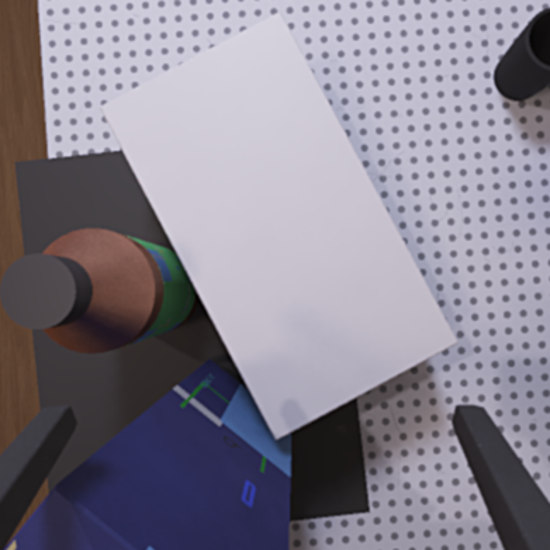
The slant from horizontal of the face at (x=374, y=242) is 0 degrees.
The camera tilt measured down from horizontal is 86 degrees.
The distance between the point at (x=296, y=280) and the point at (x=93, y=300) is 10.1 centimetres.
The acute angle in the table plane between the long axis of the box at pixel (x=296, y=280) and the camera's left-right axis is 62 degrees.
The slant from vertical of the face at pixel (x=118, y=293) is 35 degrees.
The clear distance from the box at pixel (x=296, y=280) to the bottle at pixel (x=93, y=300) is 1.0 centimetres.
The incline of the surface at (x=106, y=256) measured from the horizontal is 55 degrees.
